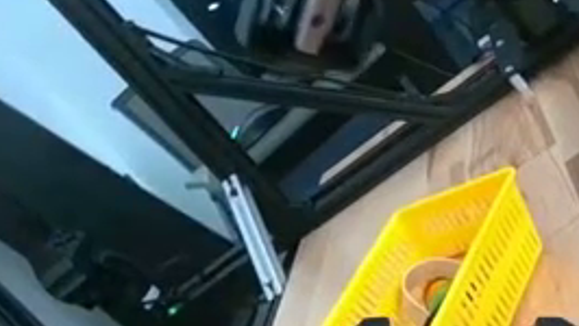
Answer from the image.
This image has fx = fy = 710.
Query: Quick one: depth of pixel (181, 309), in metres? Round it. Reply in plain English.
Result: 0.93m or so.
Query: What distance is pixel (305, 5) from the camera at, in metres? Round it. Reply in plain English.
Result: Maybe 0.29m.
Query: If I drew a straight line from pixel (305, 5) to pixel (388, 253), how long would it be, in metres? Round it. Reply in plain English.
Result: Close to 0.24m.
Query: I need the actual distance from pixel (501, 203) to pixel (83, 168), not the on-screen one. [metres] Round it. Reply in plain English.
Result: ~3.21m
Query: I'm trying to tell which is farther from the camera, pixel (501, 203) or pixel (414, 72). Reply in plain English.
Result: Pixel (414, 72) is deeper.
Query: Where along the depth axis is pixel (83, 168), counting from the camera, in metres? Round it. Reply in plain English.
Result: The depth is 3.45m.
Query: Please tell me whether pixel (388, 253) or pixel (190, 122) is farther from the camera. Reply in plain English.
Result: Pixel (190, 122), by depth.
